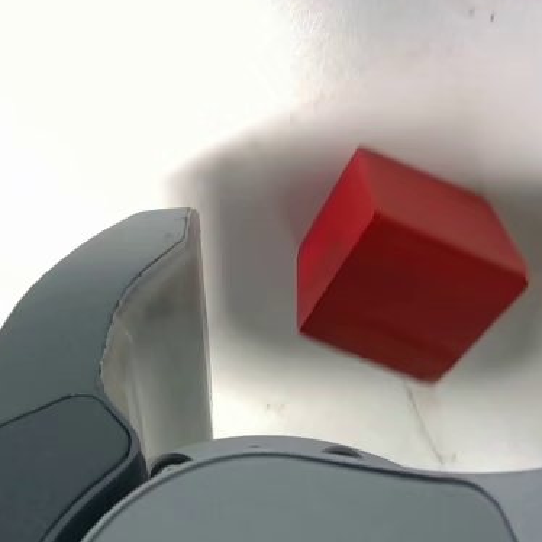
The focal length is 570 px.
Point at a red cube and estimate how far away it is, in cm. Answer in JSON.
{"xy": [407, 265], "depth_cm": 12.8}
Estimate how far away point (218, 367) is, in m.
0.213
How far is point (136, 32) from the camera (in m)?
0.149
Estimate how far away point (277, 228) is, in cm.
17.5
